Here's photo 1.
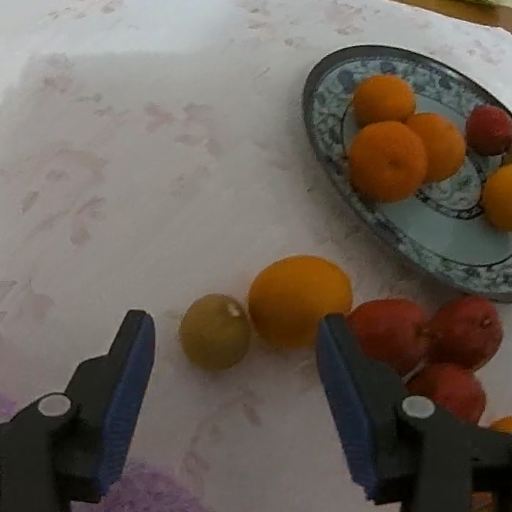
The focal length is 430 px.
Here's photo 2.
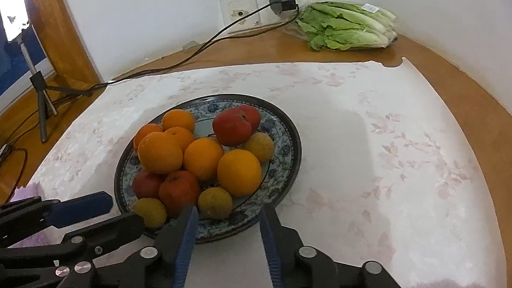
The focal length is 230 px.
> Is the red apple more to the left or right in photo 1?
right
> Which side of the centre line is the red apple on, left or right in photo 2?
left
